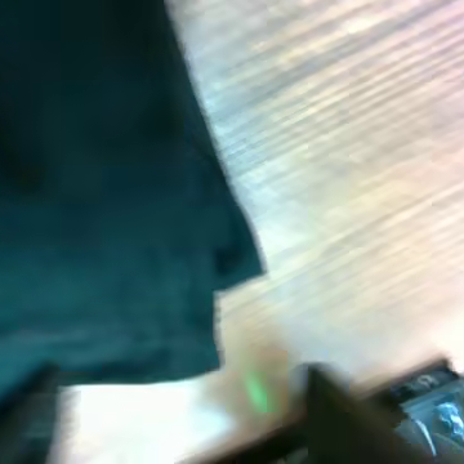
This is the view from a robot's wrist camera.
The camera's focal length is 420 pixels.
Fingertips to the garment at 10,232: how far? 80 mm
